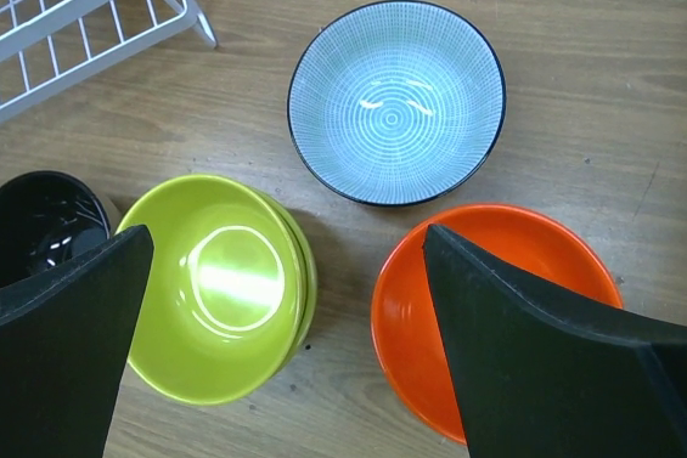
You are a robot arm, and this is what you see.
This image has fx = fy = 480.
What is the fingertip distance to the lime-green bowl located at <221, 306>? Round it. roughly 15 cm
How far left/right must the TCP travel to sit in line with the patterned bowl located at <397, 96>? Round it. right by 6 cm
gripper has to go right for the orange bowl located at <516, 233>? yes
